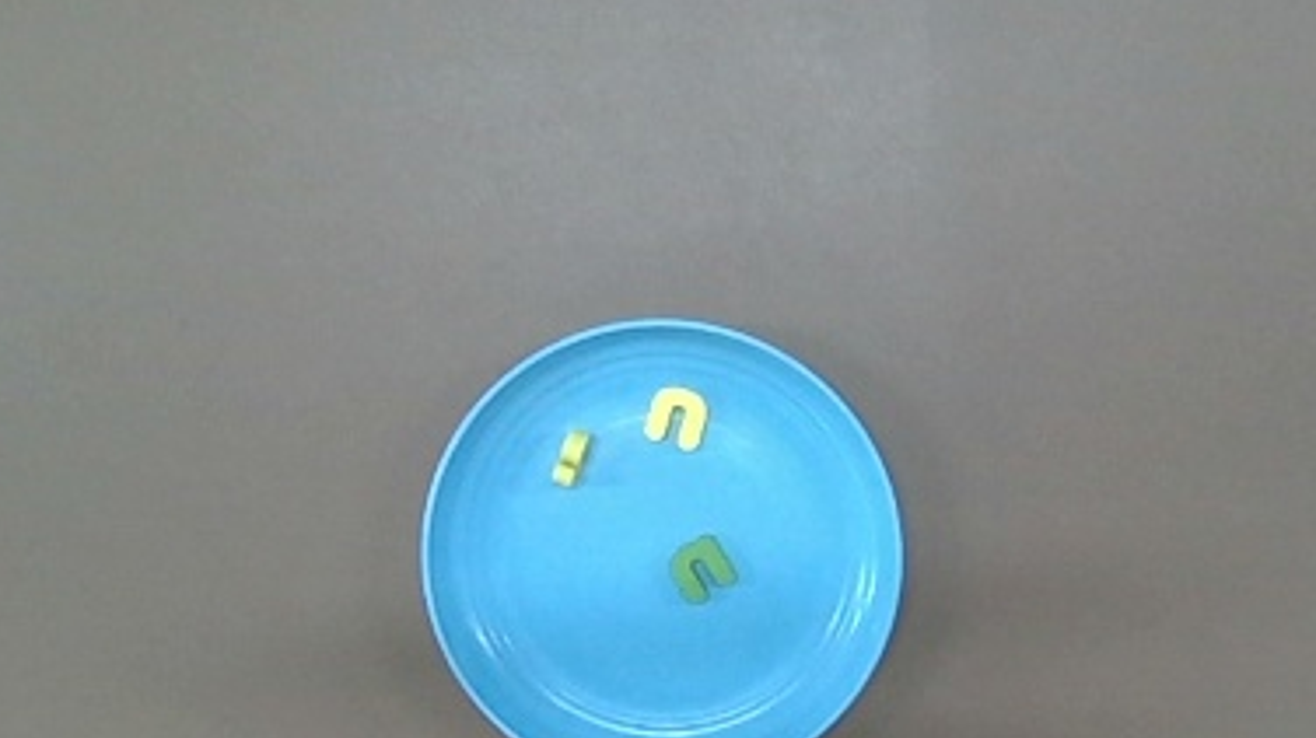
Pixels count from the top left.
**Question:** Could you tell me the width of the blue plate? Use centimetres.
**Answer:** 19.7 cm.

